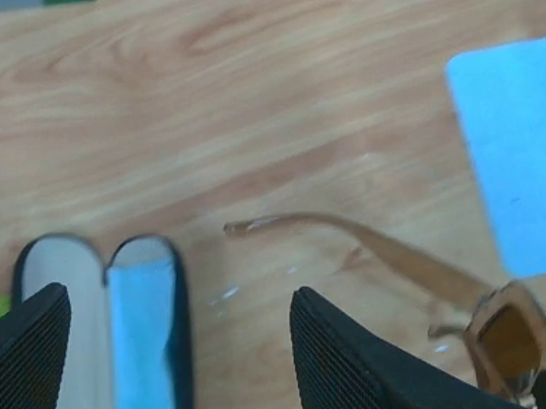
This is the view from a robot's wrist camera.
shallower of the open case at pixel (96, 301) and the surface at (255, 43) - The open case at pixel (96, 301)
